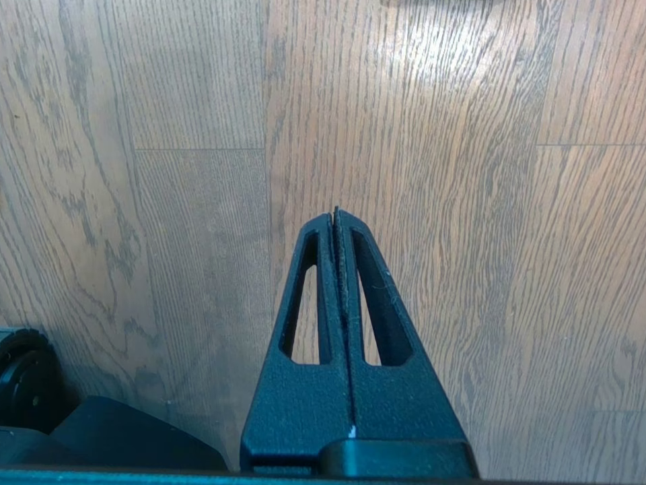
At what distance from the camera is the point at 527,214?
43.5 cm

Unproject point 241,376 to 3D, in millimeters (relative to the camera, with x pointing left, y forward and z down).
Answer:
(96, 493, 155)

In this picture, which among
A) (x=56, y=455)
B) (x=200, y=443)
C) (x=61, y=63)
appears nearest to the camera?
(x=56, y=455)

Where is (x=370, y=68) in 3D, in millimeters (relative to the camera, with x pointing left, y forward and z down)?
(-40, 380, -152)

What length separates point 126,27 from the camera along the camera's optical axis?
0.362 m

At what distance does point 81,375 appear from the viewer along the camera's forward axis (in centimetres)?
49.2

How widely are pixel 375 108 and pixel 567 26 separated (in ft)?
0.570

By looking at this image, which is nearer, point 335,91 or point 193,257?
point 335,91

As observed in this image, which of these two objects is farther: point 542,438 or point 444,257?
point 542,438

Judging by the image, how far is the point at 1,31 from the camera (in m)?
0.360

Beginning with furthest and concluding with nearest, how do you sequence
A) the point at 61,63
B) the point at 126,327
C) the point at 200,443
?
the point at 200,443 → the point at 126,327 → the point at 61,63

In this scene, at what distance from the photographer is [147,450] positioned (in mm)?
438

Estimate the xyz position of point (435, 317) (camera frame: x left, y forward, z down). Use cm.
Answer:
(-11.9, 47.2, 8.1)

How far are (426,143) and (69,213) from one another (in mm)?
357

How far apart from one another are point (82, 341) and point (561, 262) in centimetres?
52.9

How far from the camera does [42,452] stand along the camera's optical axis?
31.0cm

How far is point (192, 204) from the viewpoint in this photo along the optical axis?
41.9 cm

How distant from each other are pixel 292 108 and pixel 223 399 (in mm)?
342

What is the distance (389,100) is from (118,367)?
41.7cm

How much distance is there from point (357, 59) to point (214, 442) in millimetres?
465

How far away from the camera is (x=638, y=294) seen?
47.3 cm

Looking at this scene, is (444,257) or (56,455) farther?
(444,257)

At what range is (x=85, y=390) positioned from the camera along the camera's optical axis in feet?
1.641
